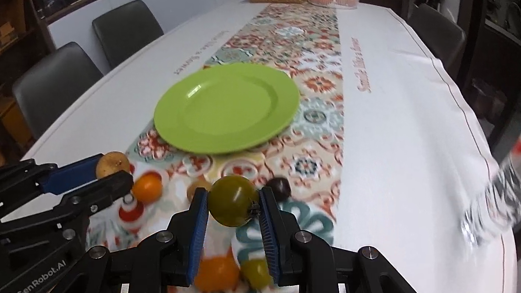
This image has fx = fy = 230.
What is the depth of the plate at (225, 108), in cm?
33.6
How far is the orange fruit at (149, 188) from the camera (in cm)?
25.3
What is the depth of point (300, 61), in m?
0.44
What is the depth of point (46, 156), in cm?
33.9
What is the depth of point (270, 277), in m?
0.15
